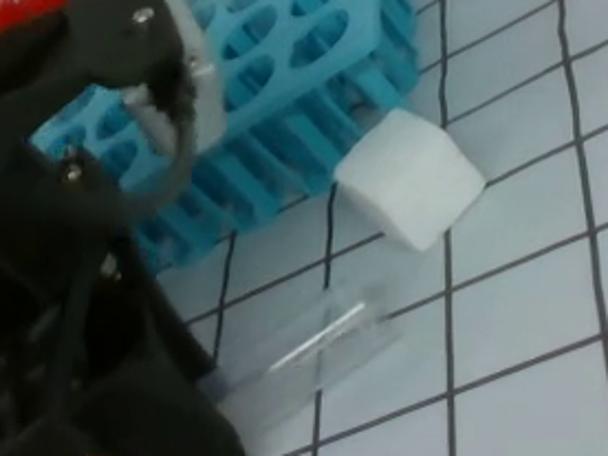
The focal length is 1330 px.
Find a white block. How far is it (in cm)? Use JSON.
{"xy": [406, 177], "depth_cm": 40.7}
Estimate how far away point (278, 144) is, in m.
0.46
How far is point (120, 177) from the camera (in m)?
0.49
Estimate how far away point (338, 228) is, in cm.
45.3
